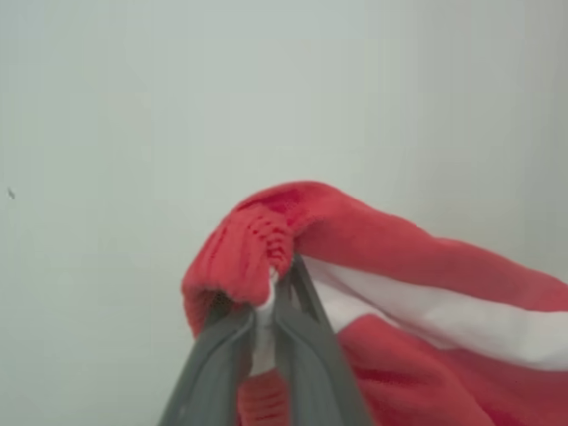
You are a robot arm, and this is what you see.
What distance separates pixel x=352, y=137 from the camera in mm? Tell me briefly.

Looking through the camera, pixel x=352, y=137 is about 564 mm away.

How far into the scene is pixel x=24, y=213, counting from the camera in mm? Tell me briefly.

Judging by eye, pixel x=24, y=213 is 351 mm from the camera.

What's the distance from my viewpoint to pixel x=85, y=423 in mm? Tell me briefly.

Looking through the camera, pixel x=85, y=423 is about 406 mm away.

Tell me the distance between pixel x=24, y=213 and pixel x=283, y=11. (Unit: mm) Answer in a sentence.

Pixel x=283, y=11 lies at a distance from pixel x=24, y=213 of about 352 mm.

